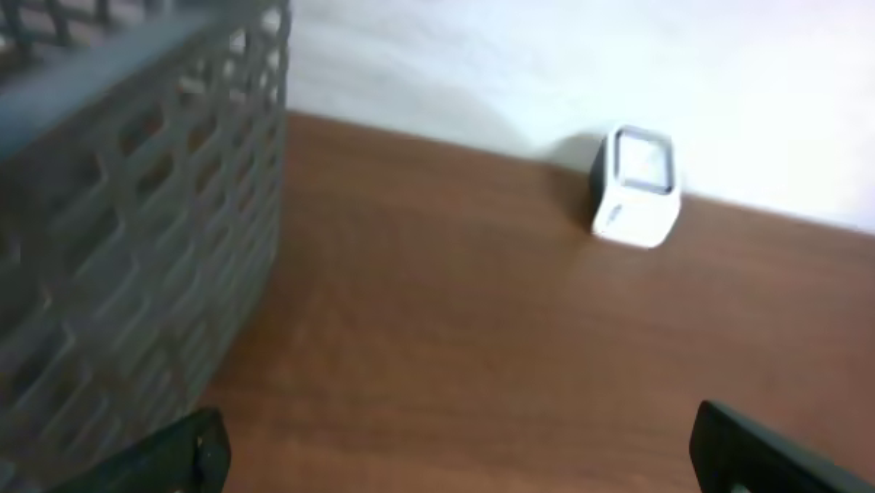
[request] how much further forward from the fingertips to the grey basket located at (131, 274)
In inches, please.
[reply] I'd say 3.7 in.
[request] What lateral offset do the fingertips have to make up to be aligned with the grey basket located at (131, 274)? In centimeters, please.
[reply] 13.2 cm left to line up with the grey basket located at (131, 274).
